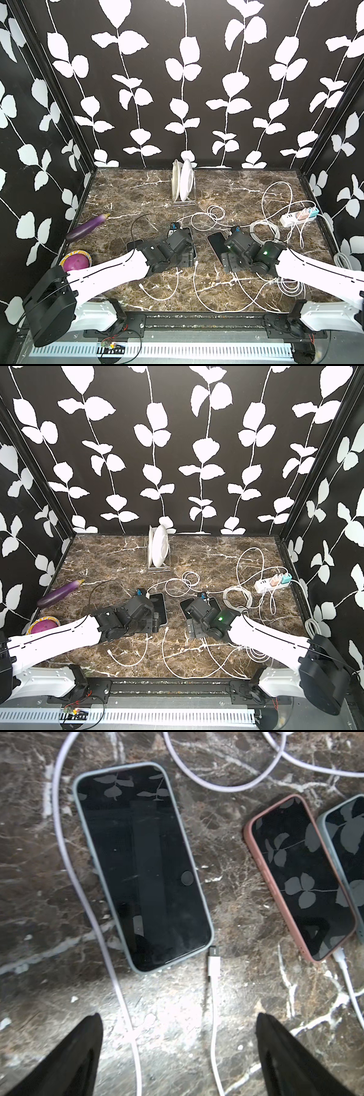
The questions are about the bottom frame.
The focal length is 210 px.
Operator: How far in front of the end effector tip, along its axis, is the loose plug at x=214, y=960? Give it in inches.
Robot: The loose plug at x=214, y=960: 3.1 in.
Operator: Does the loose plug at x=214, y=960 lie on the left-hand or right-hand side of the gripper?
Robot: I'm going with right.
